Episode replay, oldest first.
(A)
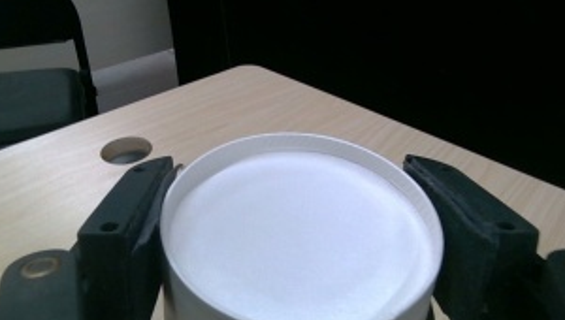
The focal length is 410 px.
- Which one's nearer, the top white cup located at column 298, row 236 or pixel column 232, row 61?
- The top white cup located at column 298, row 236
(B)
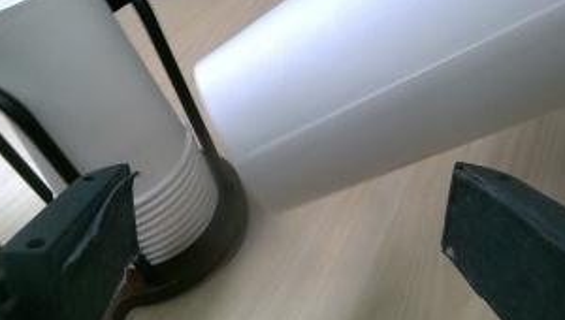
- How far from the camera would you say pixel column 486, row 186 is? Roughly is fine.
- Approx. 9 cm
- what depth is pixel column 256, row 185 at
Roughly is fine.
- Approx. 11 cm
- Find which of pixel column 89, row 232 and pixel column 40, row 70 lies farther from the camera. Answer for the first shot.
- Pixel column 40, row 70
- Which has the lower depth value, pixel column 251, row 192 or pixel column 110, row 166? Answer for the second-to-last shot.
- Pixel column 251, row 192
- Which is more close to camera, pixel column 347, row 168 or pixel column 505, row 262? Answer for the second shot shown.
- Pixel column 505, row 262
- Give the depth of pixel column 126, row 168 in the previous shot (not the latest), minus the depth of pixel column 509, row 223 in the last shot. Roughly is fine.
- 29 cm
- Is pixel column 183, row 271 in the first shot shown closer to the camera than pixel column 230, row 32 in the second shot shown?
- Yep
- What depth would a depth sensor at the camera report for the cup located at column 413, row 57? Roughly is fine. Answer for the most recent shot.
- Approx. 10 cm
